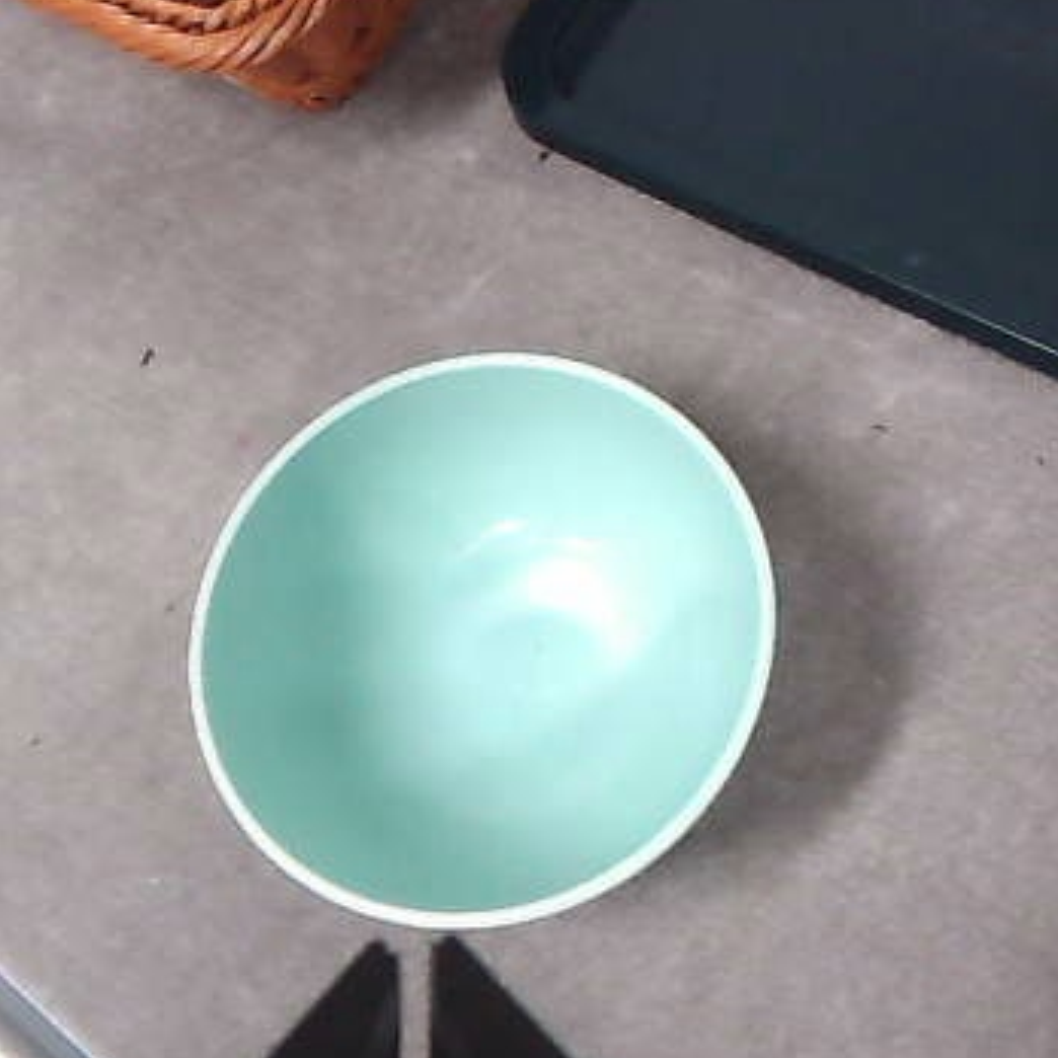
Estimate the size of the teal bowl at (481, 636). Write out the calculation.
True size ≈ 12.4 cm
Edges: (190, 643), (770, 643)
Size in the image = 770 - 190 = 580 px
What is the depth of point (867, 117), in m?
0.335
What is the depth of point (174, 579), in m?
0.365
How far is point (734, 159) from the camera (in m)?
0.344
